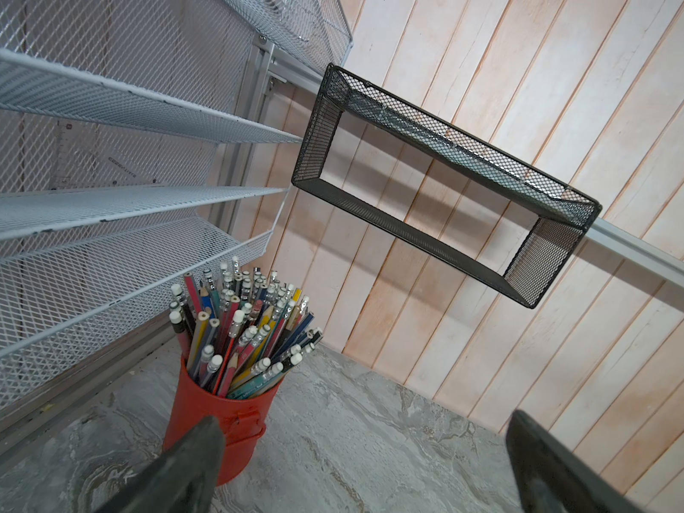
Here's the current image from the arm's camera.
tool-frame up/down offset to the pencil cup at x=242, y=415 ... Down: 0.132 m
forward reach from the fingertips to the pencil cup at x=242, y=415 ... 0.101 m
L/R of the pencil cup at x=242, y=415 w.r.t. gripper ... Left
